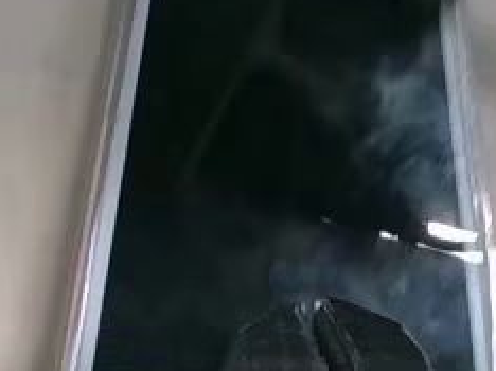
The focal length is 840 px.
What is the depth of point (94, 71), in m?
0.13
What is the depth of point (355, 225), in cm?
12.0
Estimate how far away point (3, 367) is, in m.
0.10
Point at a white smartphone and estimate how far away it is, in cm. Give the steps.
Position in the image: (289, 145)
Edges: (92, 184), (494, 260)
Apparent size = √((494 − 92)² + (260 − 184)²) = 409 px
Actual size ≈ 6.0 cm
Depth = focal length × actual size / apparent size = 840 × 6.0 / 409 = 12.3 cm
